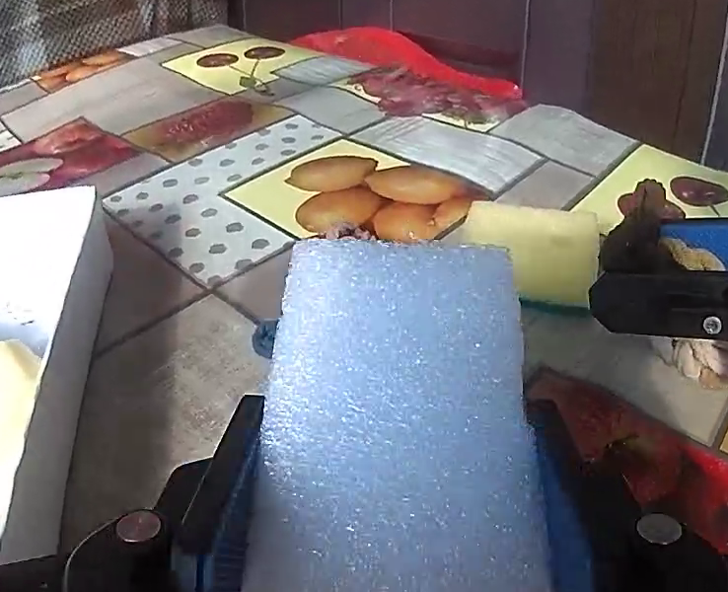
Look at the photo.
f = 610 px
Question: Please determine how far apart the surface at (492, 111) and the surface at (183, 195) are. (Unit: centimetres) Roughly is fine. Use a full sentence.
Answer: The Euclidean distance from the surface at (492, 111) to the surface at (183, 195) measures 22cm.

Question: Where in the image do you see a pale blue foam block, and how far from the camera (in centimetres)?
Answer: (403, 473), 10cm

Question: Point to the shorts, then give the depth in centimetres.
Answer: No shorts in view, so I can't say.

